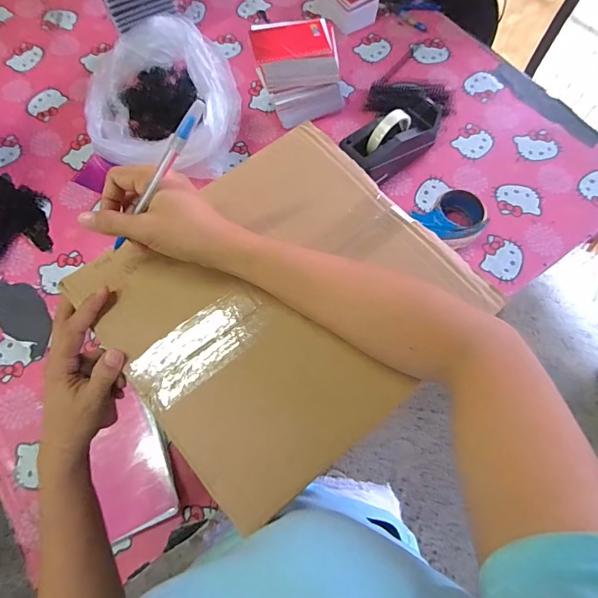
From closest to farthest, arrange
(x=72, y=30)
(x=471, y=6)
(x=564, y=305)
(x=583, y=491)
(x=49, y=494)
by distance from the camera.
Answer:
(x=583, y=491) → (x=49, y=494) → (x=72, y=30) → (x=471, y=6) → (x=564, y=305)

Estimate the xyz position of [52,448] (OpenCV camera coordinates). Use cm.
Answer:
(-21.0, 12.7, 33.9)

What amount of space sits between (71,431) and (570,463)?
368 mm

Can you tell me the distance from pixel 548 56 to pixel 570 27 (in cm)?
11.6

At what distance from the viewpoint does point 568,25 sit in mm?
1372

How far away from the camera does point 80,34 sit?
3.166ft

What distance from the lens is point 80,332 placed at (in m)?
0.34

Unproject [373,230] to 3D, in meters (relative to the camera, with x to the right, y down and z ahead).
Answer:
(0.071, -0.066, 0.381)

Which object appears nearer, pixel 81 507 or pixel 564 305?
pixel 81 507

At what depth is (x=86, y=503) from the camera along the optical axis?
0.36 metres

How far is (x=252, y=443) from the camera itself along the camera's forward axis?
31.9 cm

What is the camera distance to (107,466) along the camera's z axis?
23.14 inches

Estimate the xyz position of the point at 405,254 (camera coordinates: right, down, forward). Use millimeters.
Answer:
(99, -42, 373)

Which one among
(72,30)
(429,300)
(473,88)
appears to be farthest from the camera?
(72,30)

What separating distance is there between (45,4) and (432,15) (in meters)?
0.97

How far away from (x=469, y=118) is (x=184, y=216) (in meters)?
0.77

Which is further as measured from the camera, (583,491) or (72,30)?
(72,30)

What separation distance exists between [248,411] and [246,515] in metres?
0.08

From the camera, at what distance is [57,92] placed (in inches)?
35.12

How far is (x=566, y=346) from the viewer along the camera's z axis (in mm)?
1715

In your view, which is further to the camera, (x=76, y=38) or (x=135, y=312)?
(x=76, y=38)

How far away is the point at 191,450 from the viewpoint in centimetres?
30.8
